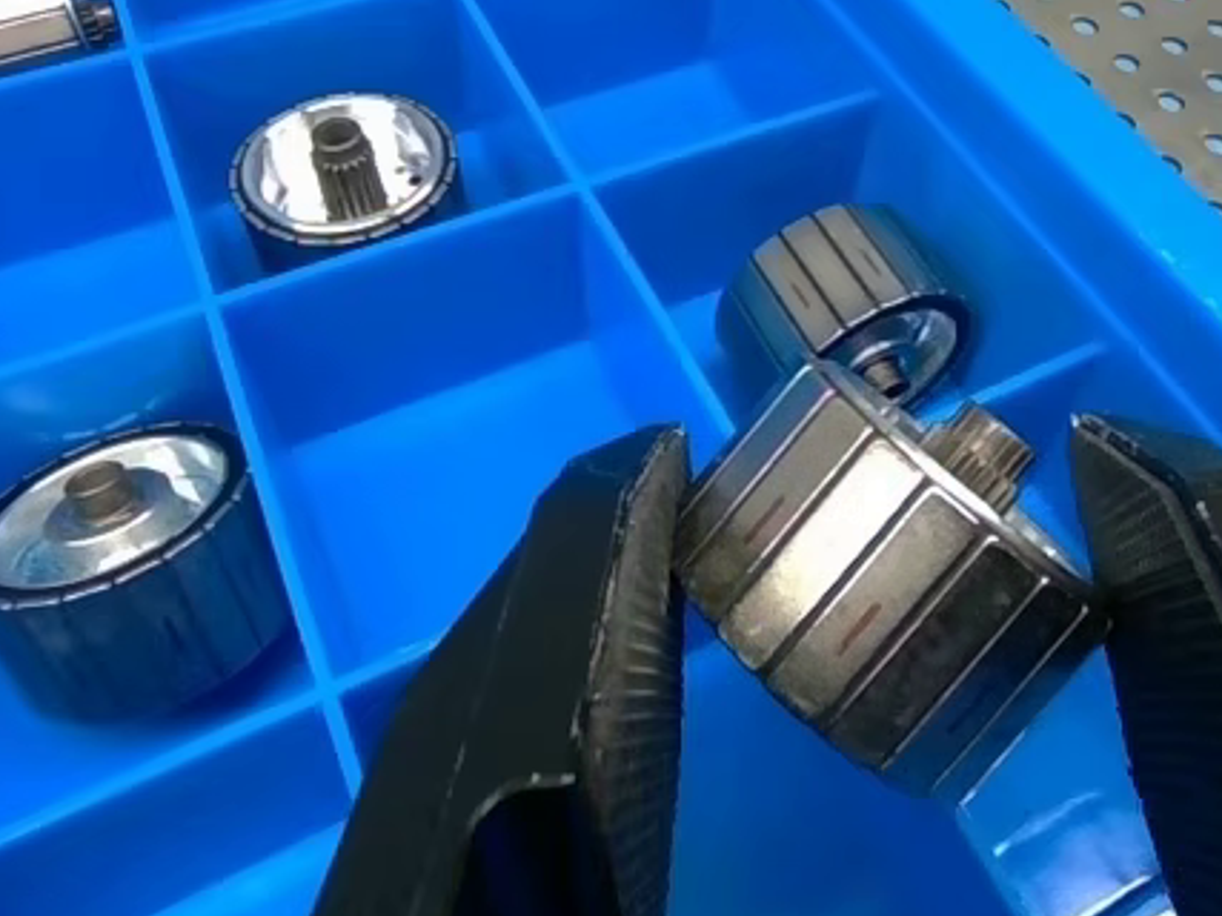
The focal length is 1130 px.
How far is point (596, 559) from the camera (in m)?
0.079
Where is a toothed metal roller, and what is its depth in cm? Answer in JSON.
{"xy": [845, 287], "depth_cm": 15.4}
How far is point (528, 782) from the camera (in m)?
0.063
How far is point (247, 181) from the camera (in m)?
0.171
